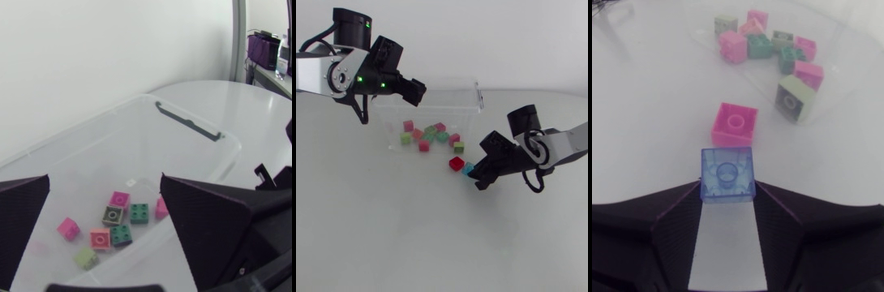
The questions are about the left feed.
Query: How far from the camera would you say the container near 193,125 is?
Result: 26.3 cm.
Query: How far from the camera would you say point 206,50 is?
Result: 94.2 cm.
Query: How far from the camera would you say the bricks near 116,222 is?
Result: 28.6 cm.
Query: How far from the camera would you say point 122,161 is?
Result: 32.2 cm.
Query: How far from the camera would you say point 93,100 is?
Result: 54.7 cm.
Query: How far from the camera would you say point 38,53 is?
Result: 35.2 cm.
